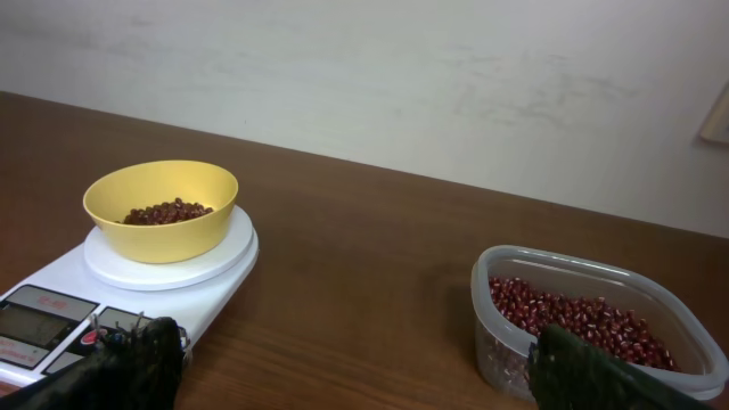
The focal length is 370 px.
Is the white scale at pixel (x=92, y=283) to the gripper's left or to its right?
left
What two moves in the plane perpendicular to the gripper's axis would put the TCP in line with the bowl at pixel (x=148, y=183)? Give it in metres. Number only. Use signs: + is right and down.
(-0.210, 0.060)
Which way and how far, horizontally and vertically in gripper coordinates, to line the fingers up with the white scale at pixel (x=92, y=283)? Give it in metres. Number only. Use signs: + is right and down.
(-0.218, 0.110)
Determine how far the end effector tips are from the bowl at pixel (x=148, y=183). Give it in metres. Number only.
0.341
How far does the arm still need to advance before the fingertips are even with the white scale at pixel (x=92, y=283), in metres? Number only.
0.170
